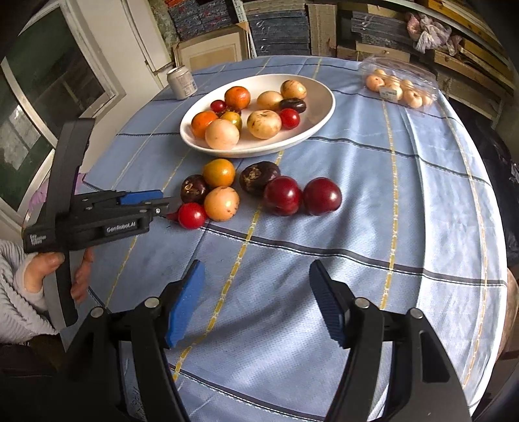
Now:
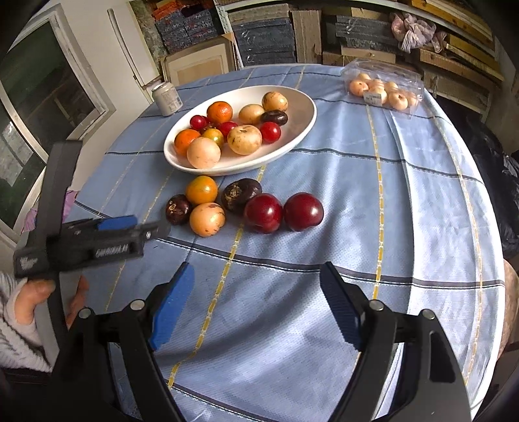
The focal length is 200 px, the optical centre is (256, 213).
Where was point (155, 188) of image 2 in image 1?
[168, 169]
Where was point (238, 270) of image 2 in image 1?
[254, 252]
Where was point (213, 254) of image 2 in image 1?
[229, 235]
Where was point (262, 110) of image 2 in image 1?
[280, 97]
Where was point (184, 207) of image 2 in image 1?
[200, 187]
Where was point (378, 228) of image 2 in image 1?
[392, 218]
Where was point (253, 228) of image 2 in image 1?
[272, 210]
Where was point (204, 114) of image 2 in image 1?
[222, 97]
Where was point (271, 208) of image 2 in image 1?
[291, 190]
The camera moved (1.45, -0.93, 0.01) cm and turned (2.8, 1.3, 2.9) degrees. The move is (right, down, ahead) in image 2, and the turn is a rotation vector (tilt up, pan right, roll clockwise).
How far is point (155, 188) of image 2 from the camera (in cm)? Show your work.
Same point in image 1: (168, 169)
Lens distortion: too large to triangulate
Estimated depth ≈ 29.9 cm
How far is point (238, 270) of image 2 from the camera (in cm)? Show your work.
Same point in image 1: (254, 252)
Lens distortion: small
Corrected for the turn = (254, 252) rotated by (-2.8, -1.3, -2.9) degrees = (252, 262)
Parallax in x = 252 - 238 = 14 px
Pixels from centre = 252 - 256 = -4 px
Depth = (focal length · move right - pixels from centre · move ahead) / parallax = (200 · 1.45 - (-4) · 0.01) / 14 = (290 - (-0.04)) / 14 = 290.04 / 14 = 20.7 cm
